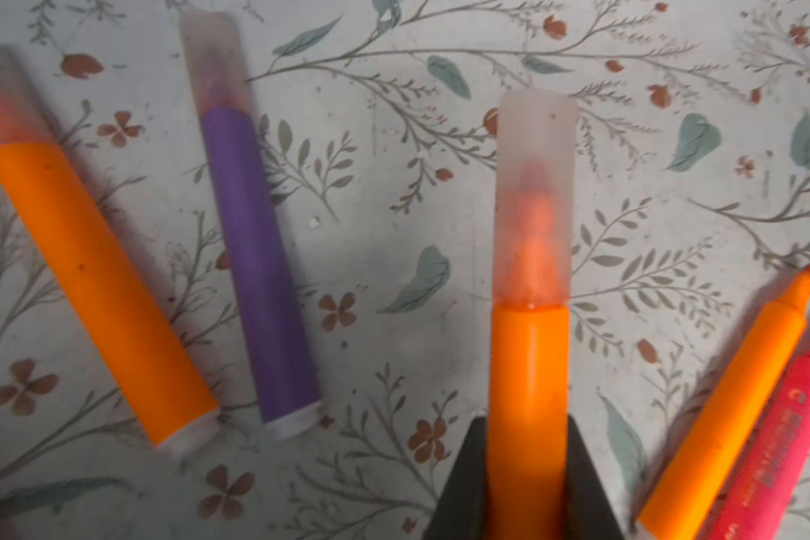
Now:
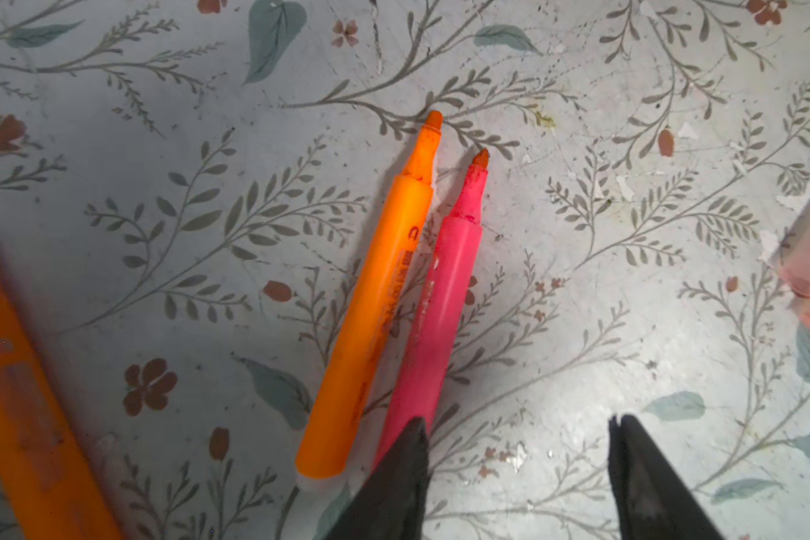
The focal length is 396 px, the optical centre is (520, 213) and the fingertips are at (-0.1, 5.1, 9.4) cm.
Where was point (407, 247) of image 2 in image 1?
[780, 370]
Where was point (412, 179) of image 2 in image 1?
[800, 314]
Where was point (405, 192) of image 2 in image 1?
[789, 322]
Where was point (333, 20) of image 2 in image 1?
[739, 153]
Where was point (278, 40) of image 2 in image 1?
[697, 148]
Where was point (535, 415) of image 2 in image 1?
out of view
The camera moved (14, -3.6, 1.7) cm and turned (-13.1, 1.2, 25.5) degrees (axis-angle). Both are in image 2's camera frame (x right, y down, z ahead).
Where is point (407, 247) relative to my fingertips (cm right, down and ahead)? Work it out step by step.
In image 1: (780, 370)
Lens distortion: small
Corrected for the turn = (780, 370) rotated by (13.1, -1.2, -25.5) degrees = (782, 157)
Parallax in x = 782 − 407 = 375 px
Pixels from centre = 782 − 520 = 262 px
Depth = (focal length × move right − pixels from centre × move ahead) / parallax = (396 × 14 − 262 × 1.7) / 375 = (5544 − 445.4) / 375 = 5098.6 / 375 = 13.6 cm
Right of the camera = (x − centre x) × depth / focal length = (407 − 520) × 13.6 / 396 = -3.9 cm
Down from the camera = (y − centre y) × depth / focal length = (247 − 213) × 13.6 / 396 = 1.2 cm
Offset = (right, down, depth) − fingertips = (-3.9, 1.2, 13.6) − (-0.1, 5.1, 9.4) = (-3.8, -3.9, 4.2) cm
Between the fingers? no
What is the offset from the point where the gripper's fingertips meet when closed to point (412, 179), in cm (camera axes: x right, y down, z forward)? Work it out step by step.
In image 1: (800, 314)
Lens distortion: small
Corrected for the turn = (800, 314) rotated by (13.1, -1.2, -25.5) degrees = (785, 98)
Parallax in x = 785 − 412 = 373 px
Pixels from centre = 785 − 520 = 265 px
Depth = (focal length × move right − pixels from centre × move ahead) / parallax = (396 × 14 − 265 × 1.7) / 373 = (5544 − 450.5) / 373 = 5093.5 / 373 = 13.7 cm
Right of the camera = (x − centre x) × depth / focal length = (412 − 520) × 13.7 / 396 = -3.7 cm
Down from the camera = (y − centre y) × depth / focal length = (179 − 213) × 13.7 / 396 = -1.2 cm
Offset = (right, down, depth) − fingertips = (-3.7, -1.2, 13.7) − (-0.1, 5.1, 9.4) = (-3.6, -6.3, 4.3) cm
Between the fingers? no
